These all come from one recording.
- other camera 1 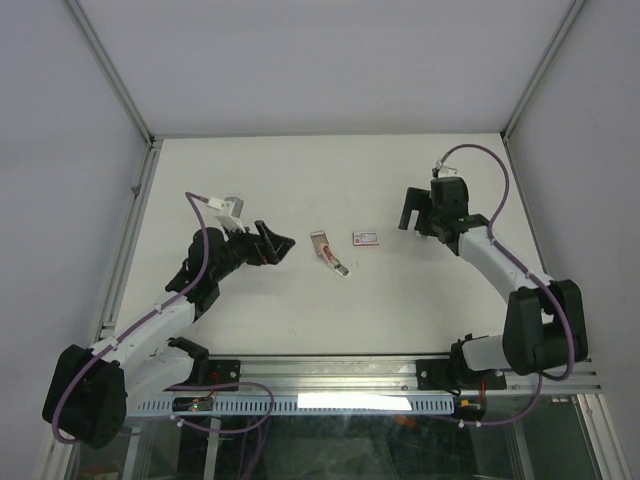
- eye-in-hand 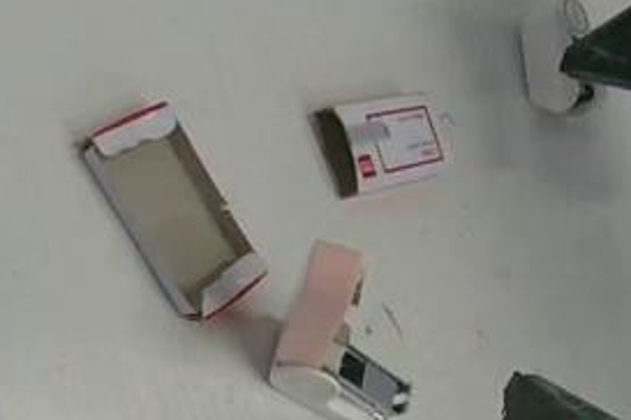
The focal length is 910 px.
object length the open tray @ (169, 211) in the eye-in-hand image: 76 millimeters
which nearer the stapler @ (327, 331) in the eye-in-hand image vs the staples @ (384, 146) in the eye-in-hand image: the stapler
